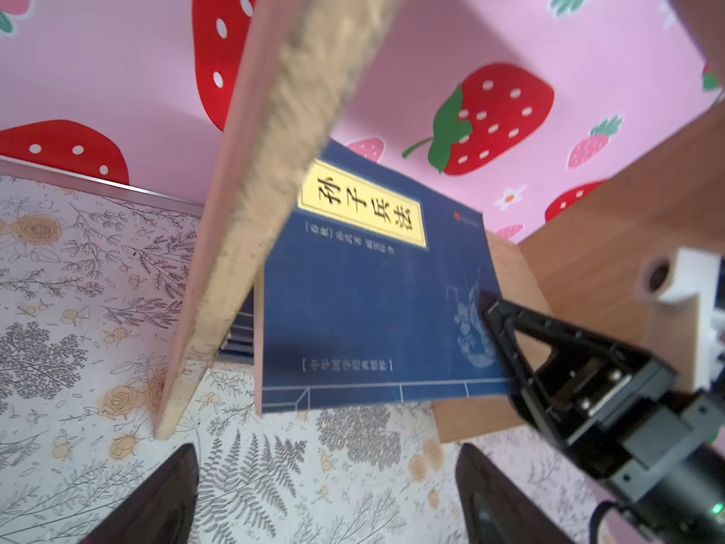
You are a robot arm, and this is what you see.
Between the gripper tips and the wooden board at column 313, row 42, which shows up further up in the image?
the wooden board at column 313, row 42
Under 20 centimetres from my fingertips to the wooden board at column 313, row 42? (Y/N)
Y
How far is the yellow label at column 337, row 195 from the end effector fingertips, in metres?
0.124 metres
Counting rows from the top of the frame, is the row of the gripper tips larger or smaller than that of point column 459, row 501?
smaller
